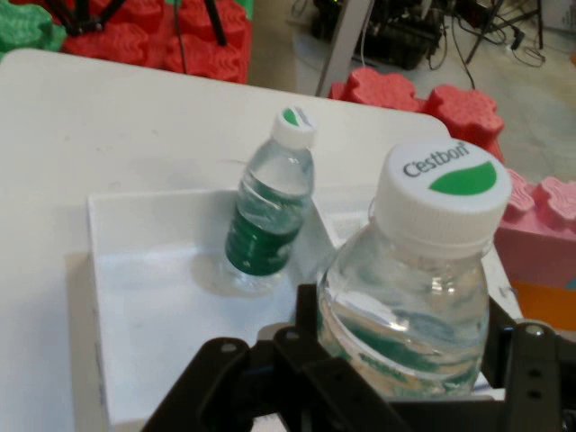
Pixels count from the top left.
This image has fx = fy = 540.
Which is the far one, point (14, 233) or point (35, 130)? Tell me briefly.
Comparing how far point (14, 233) and point (35, 130) are from the camera, the farther is point (35, 130).
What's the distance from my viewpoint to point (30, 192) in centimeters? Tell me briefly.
Point (30, 192) has a depth from the camera of 53.4cm.
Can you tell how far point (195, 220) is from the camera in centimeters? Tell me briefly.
From where the picture was taken, point (195, 220) is about 49.6cm away.
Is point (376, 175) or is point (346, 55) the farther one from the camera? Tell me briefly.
From the camera's viewpoint, the farther of point (376, 175) and point (346, 55) is point (346, 55).
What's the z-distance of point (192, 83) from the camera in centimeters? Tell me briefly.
The range from the camera to point (192, 83) is 71.7cm.
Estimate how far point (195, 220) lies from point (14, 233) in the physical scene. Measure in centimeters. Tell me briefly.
The distance from point (14, 233) to point (195, 220) is 16.3cm.
